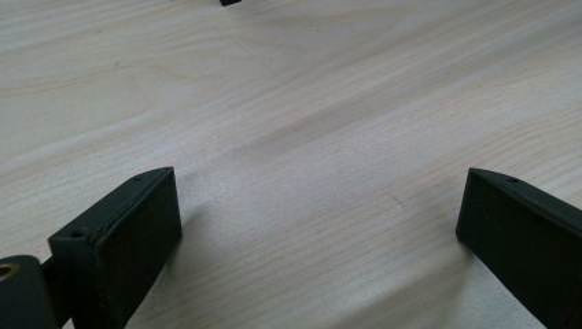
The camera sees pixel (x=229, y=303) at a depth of 0.122 m.
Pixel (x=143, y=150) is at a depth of 0.158 m.
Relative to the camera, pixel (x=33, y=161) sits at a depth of 0.154 m.
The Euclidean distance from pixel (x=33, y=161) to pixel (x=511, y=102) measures 0.268 m.
